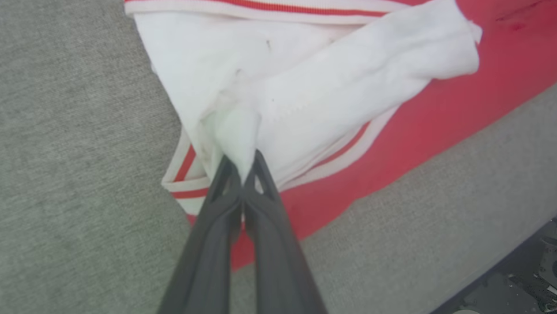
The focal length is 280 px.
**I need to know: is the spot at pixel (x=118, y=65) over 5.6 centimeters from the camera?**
yes

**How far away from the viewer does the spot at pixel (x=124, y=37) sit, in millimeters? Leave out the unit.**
127

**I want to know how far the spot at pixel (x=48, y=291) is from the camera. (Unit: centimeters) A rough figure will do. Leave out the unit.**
11

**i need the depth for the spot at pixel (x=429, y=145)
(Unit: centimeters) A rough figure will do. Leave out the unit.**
16

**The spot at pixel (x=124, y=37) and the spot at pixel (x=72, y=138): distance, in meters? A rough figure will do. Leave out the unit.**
0.05

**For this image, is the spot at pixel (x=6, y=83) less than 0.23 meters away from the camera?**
yes

